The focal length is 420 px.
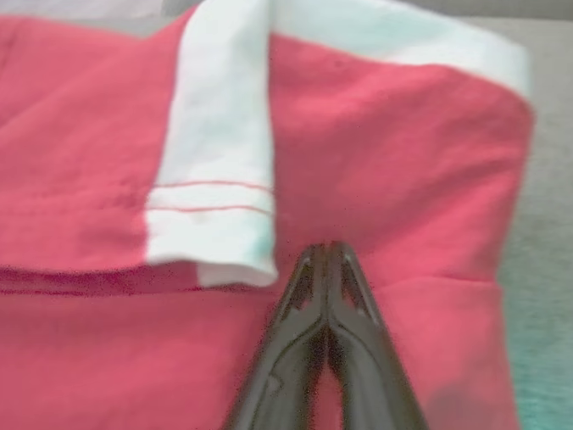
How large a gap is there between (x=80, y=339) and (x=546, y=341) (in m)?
0.121

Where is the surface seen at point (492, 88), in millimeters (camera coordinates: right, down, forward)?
(55, -34, 108)

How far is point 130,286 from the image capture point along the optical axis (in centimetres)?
10.1

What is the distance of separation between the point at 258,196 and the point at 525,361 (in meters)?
0.085

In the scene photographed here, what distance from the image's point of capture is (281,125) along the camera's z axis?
0.109 metres

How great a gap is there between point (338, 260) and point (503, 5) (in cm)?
46.8

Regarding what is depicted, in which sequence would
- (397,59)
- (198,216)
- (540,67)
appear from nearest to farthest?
1. (198,216)
2. (397,59)
3. (540,67)

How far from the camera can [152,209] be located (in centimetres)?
9.6

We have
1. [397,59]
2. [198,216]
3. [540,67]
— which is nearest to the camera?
[198,216]

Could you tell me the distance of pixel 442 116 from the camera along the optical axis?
4.32 inches

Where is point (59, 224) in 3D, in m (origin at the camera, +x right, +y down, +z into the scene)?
(-0.051, 0.002, 0.098)

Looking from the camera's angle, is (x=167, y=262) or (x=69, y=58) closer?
(x=167, y=262)

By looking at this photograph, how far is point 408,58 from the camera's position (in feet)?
0.380

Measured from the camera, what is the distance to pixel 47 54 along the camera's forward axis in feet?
0.419

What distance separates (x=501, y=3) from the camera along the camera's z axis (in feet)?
1.421

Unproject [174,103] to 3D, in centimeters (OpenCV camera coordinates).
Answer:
(-2.7, -2.7, 10.4)

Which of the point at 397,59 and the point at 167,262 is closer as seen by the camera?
the point at 167,262

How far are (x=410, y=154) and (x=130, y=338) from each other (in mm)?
82

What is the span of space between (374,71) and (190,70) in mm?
49

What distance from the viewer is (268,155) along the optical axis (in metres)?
0.101

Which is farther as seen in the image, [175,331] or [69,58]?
[69,58]

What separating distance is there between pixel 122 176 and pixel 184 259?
0.083 feet

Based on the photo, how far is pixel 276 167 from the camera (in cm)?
10.9
